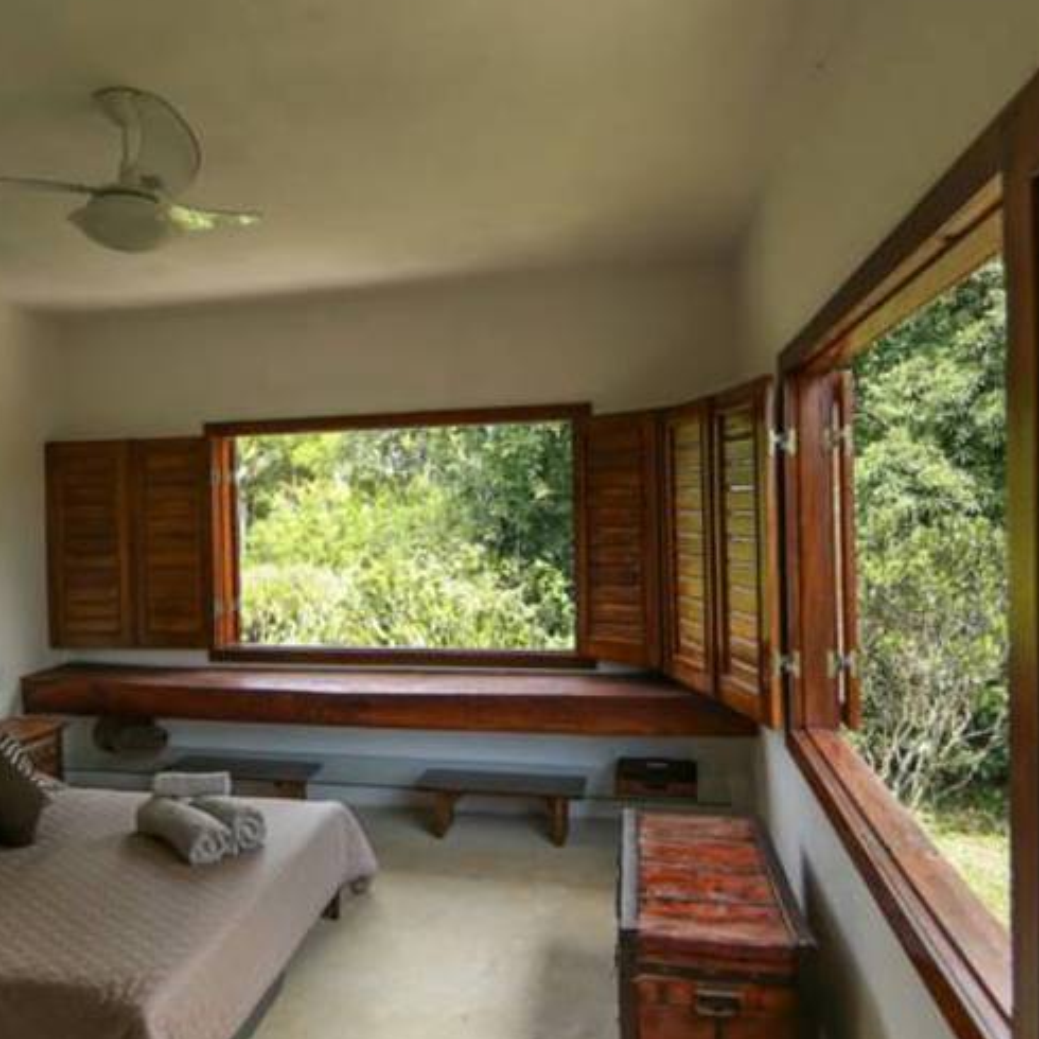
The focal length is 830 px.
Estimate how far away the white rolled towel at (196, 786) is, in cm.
306.2
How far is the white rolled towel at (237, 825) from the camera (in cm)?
269.5
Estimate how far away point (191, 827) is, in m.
2.591
